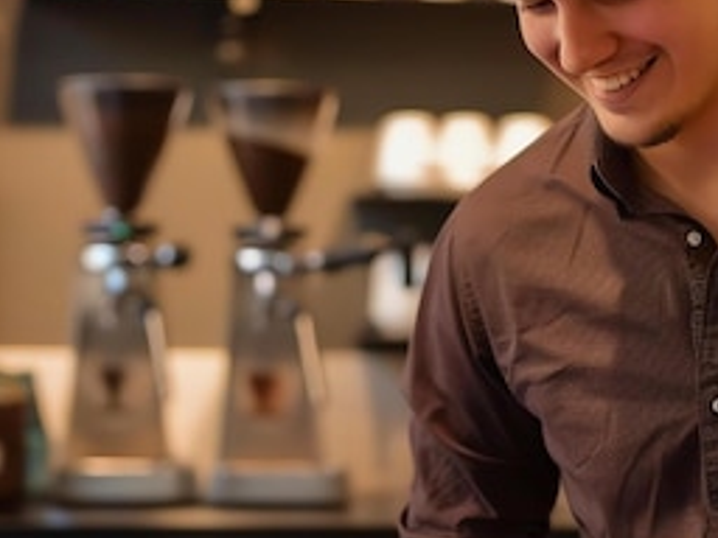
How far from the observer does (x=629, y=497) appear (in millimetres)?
2462

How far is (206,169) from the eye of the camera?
488 centimetres

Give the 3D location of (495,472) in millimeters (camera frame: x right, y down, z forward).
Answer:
(130, 194, 2589)

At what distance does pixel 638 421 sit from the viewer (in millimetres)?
2451

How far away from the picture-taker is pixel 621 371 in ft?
8.09

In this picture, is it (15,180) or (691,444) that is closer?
(691,444)

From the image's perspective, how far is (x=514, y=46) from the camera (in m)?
4.89

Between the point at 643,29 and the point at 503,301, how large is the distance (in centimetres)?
42

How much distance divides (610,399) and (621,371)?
28 millimetres

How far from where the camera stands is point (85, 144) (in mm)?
4314

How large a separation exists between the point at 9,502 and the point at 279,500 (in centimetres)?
41

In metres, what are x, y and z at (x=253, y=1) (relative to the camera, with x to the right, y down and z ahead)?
(-0.18, -0.47, 4.77)

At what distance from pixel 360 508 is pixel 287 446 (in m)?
0.18

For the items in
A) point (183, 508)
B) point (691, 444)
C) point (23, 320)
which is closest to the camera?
point (691, 444)

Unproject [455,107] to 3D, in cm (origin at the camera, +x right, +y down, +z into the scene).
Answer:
(17, -29, 488)

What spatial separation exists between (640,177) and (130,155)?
188 cm

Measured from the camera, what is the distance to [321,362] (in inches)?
190

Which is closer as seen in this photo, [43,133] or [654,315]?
[654,315]

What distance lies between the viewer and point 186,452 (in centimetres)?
477

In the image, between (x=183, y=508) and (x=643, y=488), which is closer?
(x=643, y=488)

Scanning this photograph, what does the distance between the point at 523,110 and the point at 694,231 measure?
2460mm

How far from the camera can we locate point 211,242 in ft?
15.9

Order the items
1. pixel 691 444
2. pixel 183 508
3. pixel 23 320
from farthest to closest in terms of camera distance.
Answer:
pixel 23 320
pixel 183 508
pixel 691 444
